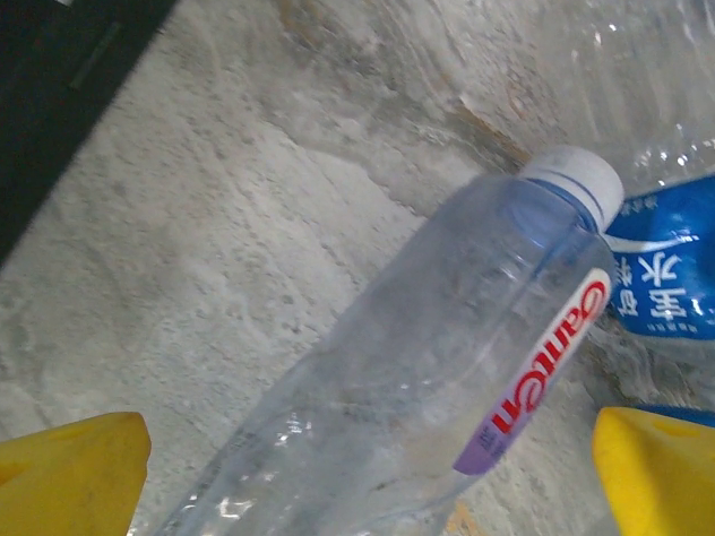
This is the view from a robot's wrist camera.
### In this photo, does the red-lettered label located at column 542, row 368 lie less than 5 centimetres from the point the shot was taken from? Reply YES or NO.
NO

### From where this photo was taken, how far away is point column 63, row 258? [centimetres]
13.2 centimetres

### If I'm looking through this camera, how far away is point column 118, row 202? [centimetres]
13.7 centimetres

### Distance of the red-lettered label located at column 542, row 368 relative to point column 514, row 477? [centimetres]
7.3 centimetres

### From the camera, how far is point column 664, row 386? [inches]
6.9 inches

